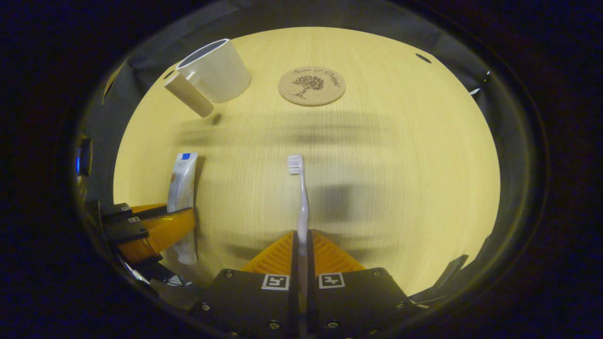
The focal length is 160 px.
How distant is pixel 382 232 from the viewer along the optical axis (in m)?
0.139

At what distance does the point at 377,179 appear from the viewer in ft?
0.493

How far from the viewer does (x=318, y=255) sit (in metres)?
0.097

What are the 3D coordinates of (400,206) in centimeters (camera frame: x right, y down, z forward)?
(11.1, 4.2, 14.2)

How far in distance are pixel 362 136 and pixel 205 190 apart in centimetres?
20.8

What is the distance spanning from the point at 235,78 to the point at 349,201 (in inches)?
9.12

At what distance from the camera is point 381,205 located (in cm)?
14.5

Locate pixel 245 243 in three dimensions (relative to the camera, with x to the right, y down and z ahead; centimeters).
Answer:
(-6.5, 9.1, 14.9)

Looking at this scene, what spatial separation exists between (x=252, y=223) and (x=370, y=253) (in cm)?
13.8

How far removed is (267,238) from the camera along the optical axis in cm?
14.9

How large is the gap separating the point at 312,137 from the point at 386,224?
13.9 cm

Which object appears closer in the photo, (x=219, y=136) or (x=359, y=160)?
(x=359, y=160)

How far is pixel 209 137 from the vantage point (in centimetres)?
17.8

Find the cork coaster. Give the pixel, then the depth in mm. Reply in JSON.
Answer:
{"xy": [311, 86], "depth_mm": 177}

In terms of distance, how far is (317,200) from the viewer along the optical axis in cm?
15.2

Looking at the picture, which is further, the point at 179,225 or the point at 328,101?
the point at 328,101

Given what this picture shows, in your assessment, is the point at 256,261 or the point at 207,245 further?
the point at 207,245

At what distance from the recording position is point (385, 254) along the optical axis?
0.134 meters

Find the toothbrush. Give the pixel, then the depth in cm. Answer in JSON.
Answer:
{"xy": [304, 217], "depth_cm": 14.6}
